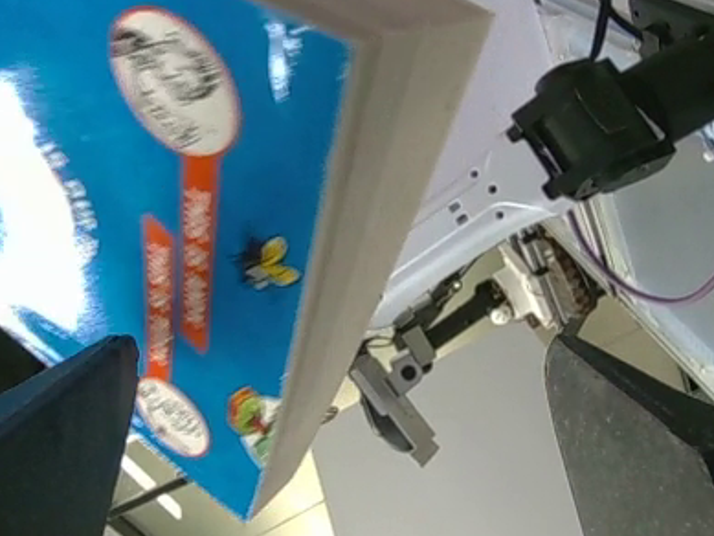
<question>What's the camera's distance to the spot at pixel 292,37?</question>
<answer>around 3.3 inches</answer>
<question>What's the camera's distance to the spot at pixel 604,105?</question>
<answer>around 18.2 inches</answer>
<question>What's the camera's distance to the spot at pixel 345,180?</question>
<answer>around 3.8 inches</answer>
<question>What's the camera's distance to the spot at pixel 524,8?</question>
<answer>around 30.5 inches</answer>
<question>What's the camera's distance to the spot at pixel 322,123?</question>
<answer>around 3.5 inches</answer>
<question>What's the camera's distance to the spot at pixel 120,239?</question>
<answer>around 5.2 inches</answer>
<question>If you stretched a string from the spot at pixel 345,180 straight to the spot at pixel 524,8, how long would it be?</question>
<answer>around 29.6 inches</answer>
<question>Checking: how far is the spot at pixel 120,239 from the spot at pixel 283,535?</question>
<answer>around 145.5 inches</answer>
